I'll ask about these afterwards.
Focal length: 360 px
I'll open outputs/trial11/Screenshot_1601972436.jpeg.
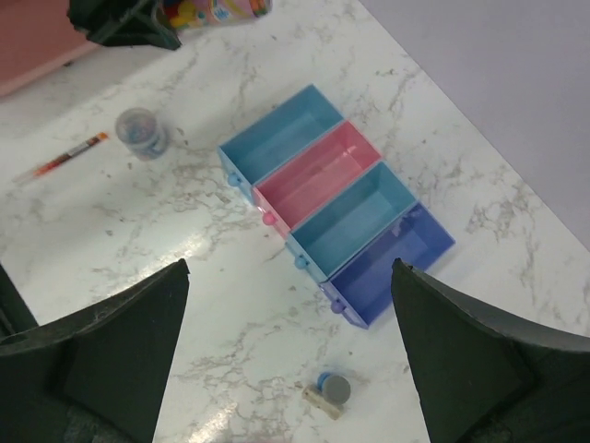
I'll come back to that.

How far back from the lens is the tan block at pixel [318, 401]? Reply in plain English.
Somewhere near 18.4 inches.
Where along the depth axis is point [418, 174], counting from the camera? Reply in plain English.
22.3 inches.
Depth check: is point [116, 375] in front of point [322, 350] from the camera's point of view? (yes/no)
Yes
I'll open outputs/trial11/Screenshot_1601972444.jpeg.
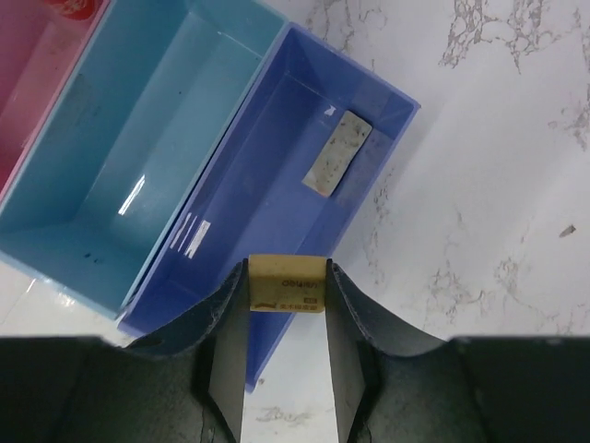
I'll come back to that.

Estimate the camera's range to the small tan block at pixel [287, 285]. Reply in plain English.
5.5 inches or so.
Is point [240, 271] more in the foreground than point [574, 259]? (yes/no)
Yes
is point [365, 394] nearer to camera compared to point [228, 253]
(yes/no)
Yes
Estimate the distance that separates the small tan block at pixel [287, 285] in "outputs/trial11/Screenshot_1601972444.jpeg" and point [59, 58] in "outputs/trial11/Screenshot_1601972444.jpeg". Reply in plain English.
Looks like 8.6 inches.
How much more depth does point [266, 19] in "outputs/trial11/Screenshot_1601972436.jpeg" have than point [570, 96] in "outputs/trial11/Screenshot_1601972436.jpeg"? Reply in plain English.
by 6.8 inches
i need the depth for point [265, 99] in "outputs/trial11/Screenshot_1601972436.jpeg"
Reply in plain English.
Looks like 22.8 inches.
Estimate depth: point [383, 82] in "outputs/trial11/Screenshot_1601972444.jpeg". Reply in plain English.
It's about 6.8 inches away.
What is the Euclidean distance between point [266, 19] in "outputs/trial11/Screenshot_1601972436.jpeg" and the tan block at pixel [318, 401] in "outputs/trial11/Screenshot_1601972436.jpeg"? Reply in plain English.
The distance is about 23.8 inches.
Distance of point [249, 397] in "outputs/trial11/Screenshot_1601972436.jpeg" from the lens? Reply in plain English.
The depth is 18.7 inches.
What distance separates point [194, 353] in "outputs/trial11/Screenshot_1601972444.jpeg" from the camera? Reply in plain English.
Somewhere near 2.5 inches.
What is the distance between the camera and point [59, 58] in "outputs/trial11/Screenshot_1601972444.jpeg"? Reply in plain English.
Estimated at 9.1 inches.
